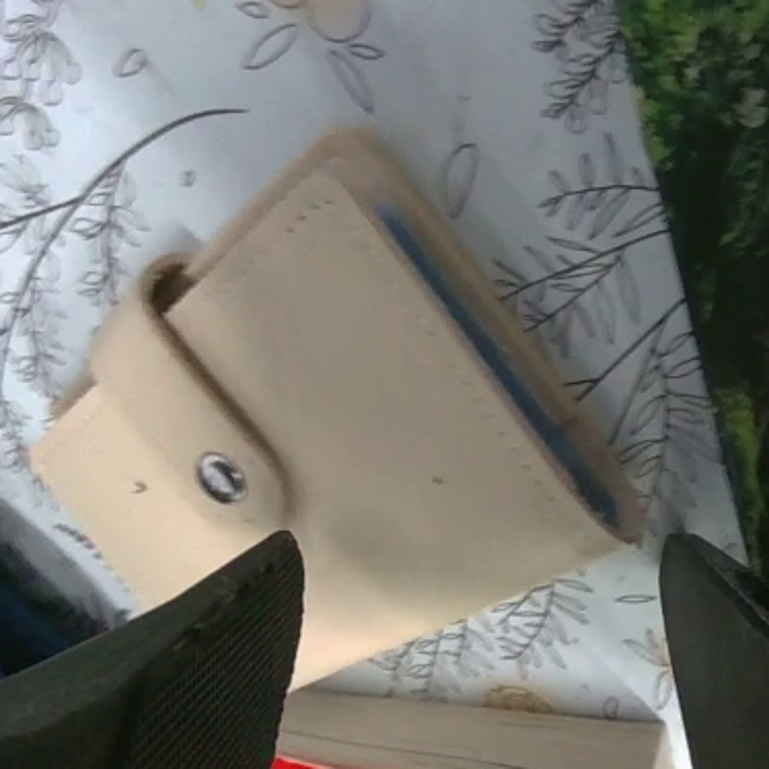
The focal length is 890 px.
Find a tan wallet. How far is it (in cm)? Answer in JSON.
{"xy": [350, 395], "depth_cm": 13.5}
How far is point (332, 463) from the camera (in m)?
0.143
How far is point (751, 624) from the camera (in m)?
0.102
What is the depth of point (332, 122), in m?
0.134
